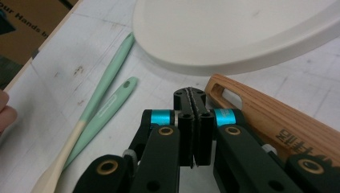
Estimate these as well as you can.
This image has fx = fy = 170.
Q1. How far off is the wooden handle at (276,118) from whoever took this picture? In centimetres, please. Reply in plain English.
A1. From the lens, the wooden handle at (276,118) is about 7.0 centimetres away.

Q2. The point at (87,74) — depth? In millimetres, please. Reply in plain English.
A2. The camera sees the point at (87,74) at a depth of 203 millimetres.

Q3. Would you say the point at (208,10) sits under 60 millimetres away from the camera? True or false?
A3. False

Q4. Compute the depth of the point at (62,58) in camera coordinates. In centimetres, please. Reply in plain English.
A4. The point at (62,58) sits 26.0 centimetres from the camera.

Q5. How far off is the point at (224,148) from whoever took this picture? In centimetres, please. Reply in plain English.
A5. The estimated depth of the point at (224,148) from the camera is 6.3 centimetres.

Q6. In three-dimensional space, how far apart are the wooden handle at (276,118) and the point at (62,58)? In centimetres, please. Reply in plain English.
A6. The actual distance between the wooden handle at (276,118) and the point at (62,58) is close to 28.7 centimetres.

